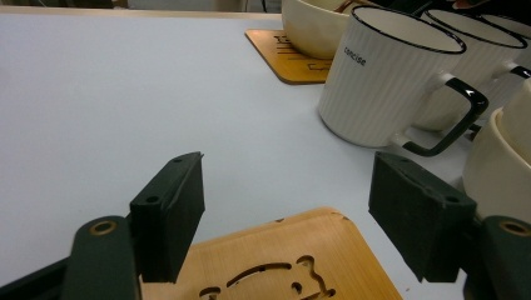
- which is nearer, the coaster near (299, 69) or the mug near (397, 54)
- the mug
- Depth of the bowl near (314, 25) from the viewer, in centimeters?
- about 30.9 centimeters
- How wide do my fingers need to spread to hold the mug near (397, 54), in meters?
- about 0.110 meters
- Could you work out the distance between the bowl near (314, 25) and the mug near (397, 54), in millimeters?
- about 150 millimeters
